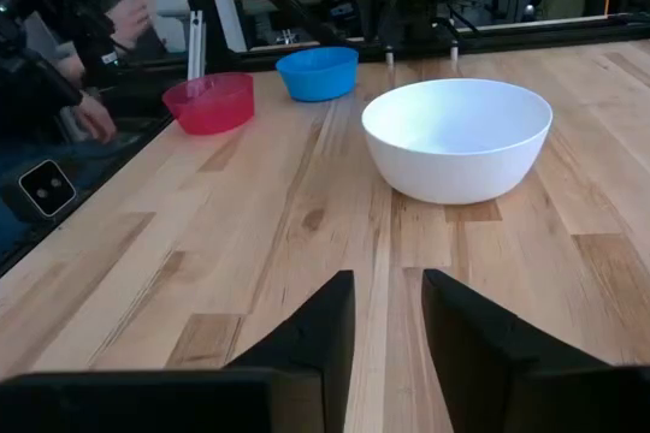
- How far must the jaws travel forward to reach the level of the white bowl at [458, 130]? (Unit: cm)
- approximately 31.0 cm
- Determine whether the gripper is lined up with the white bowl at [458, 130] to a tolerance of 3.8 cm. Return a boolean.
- false
